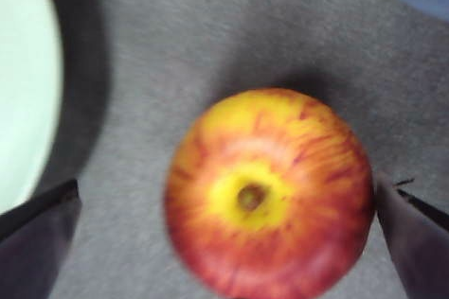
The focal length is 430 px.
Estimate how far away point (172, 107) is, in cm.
19.4
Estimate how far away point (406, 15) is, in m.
0.186
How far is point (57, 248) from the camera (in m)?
0.113
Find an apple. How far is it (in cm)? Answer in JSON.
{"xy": [268, 196], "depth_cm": 12.7}
